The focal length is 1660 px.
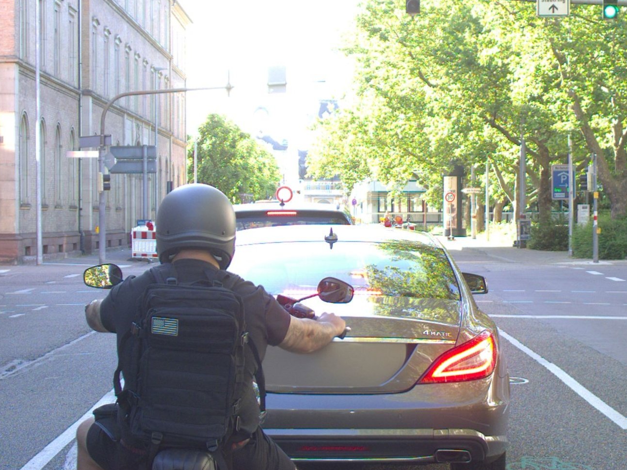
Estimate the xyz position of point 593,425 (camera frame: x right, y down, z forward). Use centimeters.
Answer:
(201, 136, 1191)

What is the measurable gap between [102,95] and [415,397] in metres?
53.9

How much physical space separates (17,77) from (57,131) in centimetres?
555

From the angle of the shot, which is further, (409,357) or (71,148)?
(71,148)

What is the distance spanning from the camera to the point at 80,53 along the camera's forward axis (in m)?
57.6

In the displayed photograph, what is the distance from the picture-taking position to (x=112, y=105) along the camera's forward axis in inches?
2478

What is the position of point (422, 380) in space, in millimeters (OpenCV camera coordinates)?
(519, 692, 7919)

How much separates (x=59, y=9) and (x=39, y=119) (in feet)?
16.4

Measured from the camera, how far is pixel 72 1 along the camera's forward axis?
184ft

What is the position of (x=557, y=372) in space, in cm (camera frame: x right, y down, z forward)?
(234, 131, 1594)

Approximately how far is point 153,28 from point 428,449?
2725 inches

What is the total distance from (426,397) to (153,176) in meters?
70.1

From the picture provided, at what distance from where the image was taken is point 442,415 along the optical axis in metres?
7.98

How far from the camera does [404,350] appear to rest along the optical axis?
795 cm

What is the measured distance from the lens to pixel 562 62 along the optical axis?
55.6 m

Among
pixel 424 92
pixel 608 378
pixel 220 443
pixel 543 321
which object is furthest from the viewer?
pixel 424 92

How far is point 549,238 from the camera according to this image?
71.1 m

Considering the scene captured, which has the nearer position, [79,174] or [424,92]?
[79,174]

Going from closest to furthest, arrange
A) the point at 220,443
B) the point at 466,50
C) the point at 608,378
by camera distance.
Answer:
the point at 220,443 < the point at 608,378 < the point at 466,50

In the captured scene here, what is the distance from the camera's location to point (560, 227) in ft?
233

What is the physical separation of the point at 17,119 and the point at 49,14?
477 centimetres

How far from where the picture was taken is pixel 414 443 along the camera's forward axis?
25.9 ft

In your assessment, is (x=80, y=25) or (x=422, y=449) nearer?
(x=422, y=449)
